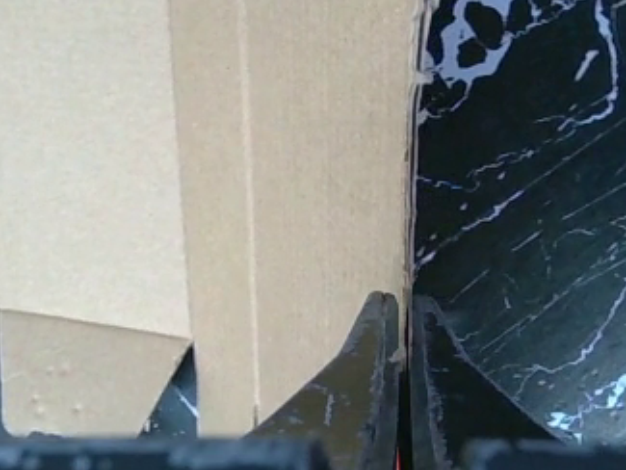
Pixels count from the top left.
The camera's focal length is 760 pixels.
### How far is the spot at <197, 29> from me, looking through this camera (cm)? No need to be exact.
about 27 centimetres

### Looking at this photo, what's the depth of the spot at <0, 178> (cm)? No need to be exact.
about 31 centimetres

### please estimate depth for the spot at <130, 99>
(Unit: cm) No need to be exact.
about 29 centimetres

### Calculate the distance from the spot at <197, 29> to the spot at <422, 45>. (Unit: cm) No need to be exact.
about 8 centimetres

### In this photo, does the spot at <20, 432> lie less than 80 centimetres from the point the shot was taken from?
yes

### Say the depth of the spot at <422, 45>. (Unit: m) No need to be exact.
about 0.25 metres

